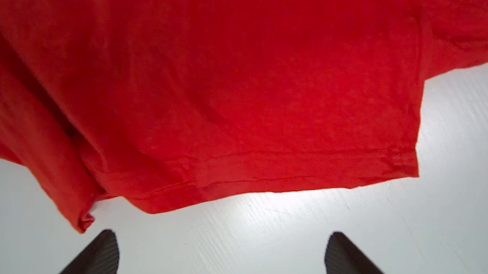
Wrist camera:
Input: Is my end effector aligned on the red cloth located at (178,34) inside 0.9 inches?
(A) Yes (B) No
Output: B
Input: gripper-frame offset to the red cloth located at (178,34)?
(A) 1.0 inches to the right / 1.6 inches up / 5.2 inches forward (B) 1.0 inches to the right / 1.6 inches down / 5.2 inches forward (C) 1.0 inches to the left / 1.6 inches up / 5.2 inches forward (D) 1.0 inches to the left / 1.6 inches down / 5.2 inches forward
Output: C
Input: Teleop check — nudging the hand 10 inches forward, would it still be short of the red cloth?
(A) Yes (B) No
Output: B
